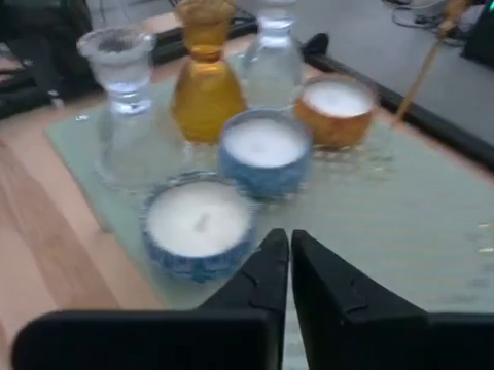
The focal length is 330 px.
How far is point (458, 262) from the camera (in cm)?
37.9
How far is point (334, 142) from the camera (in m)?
0.26
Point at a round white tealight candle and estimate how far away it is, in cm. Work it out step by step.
Pixel: (336, 98)
Endpoints: (303, 92), (371, 107)
Span in the image = √((371 - 303)² + (107 - 92)²) = 70 px
Real span ≈ 5.2 cm
Depth = focal length × real span / span in the image = 330 × 5.2 / 70 = 24.5 cm
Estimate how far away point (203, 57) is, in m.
0.23
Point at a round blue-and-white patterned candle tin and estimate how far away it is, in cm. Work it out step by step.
Pixel: (265, 148)
Endpoints: (218, 153), (311, 153)
Span in the image = 311 - 218 = 93 px
Real span ≈ 6.0 cm
Depth = focal length × real span / span in the image = 330 × 6.0 / 93 = 21.3 cm
